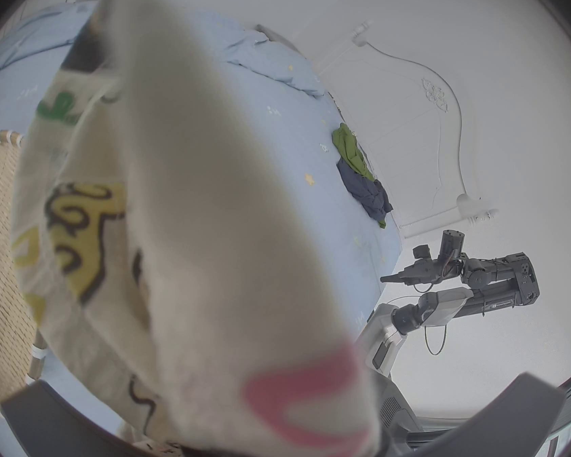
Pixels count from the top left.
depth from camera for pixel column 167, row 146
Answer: Close to 23.4 cm.
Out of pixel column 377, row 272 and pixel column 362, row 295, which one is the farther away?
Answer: I think pixel column 377, row 272.
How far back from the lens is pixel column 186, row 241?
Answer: It's 21.2 cm away.
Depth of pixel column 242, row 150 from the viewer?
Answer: 33.9 cm, roughly.
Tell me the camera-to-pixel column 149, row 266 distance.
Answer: 17.1 cm, roughly.
